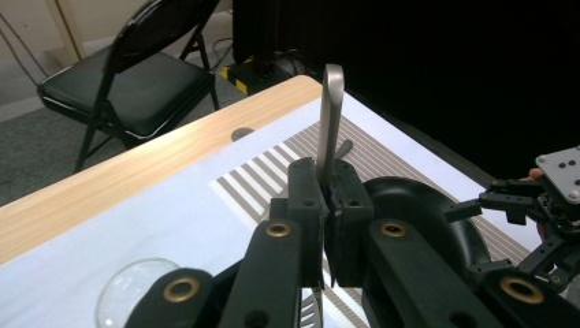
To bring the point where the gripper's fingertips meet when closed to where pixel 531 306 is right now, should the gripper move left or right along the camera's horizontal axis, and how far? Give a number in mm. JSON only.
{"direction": "right", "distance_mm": 31}

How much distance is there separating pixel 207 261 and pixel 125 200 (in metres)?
0.14

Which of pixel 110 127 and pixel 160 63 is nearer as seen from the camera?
pixel 110 127

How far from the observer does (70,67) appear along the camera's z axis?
0.90m

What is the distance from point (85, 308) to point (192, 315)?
35.0 cm

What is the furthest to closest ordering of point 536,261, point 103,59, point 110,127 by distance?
1. point 103,59
2. point 110,127
3. point 536,261

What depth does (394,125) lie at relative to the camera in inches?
61.41

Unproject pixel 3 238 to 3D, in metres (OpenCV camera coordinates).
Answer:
(-0.347, 0.090, 0.357)

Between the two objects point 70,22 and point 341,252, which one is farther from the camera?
point 70,22

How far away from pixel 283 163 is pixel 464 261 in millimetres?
296

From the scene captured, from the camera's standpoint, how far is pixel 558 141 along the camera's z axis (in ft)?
3.58

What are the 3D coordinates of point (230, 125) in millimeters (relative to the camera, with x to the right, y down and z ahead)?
(-111, -72, 549)

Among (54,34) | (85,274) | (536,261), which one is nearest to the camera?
(536,261)

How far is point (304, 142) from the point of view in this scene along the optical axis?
522mm

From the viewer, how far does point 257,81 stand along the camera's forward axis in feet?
5.58

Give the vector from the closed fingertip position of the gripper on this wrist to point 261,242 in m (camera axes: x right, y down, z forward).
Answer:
(-0.016, 0.010, -0.048)

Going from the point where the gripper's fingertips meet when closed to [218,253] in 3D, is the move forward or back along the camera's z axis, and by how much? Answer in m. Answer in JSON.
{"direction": "forward", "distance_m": 0.256}

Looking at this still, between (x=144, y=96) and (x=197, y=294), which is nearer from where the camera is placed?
(x=197, y=294)

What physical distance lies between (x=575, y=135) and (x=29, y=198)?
1520mm

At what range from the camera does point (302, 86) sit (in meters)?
0.67

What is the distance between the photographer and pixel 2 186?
1.05 meters

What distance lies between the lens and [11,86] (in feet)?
4.45

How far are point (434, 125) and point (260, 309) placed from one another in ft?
5.03

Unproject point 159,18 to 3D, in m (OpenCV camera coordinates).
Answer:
(-0.280, -0.311, 0.629)

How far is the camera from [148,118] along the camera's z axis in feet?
2.75

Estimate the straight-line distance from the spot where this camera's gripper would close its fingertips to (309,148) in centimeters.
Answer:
40.4

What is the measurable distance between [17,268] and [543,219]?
0.56 metres
